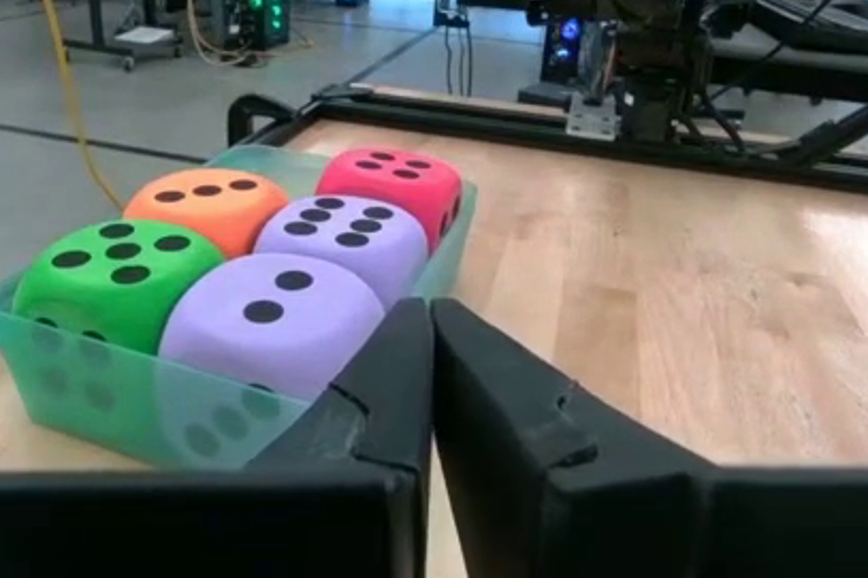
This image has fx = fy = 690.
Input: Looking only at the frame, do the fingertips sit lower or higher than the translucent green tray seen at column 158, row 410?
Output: higher
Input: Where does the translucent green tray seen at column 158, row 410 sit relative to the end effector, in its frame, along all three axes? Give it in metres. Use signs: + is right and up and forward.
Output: (-0.098, -0.130, 0.151)
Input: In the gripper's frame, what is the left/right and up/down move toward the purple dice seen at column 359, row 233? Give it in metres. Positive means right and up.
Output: (-0.012, -0.081)
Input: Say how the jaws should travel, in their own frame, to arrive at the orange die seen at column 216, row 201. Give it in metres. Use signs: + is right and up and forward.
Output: (-0.092, -0.076, 0.265)
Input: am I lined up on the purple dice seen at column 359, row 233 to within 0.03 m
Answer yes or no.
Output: no
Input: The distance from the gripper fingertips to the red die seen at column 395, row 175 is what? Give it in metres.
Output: 0.314
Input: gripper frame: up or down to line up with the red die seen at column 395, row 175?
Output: down
